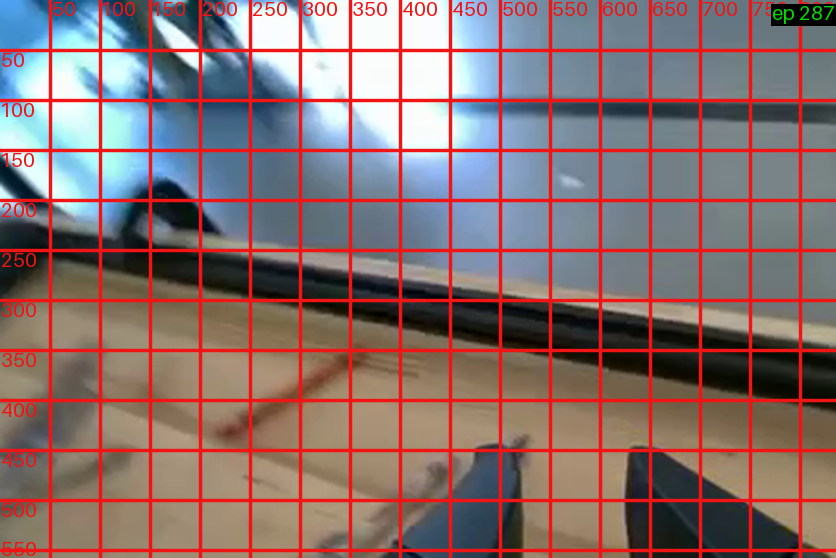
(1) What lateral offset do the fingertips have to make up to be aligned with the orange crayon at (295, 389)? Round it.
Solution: 0.13 metres left
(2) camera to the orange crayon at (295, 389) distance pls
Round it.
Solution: approx. 0.41 metres
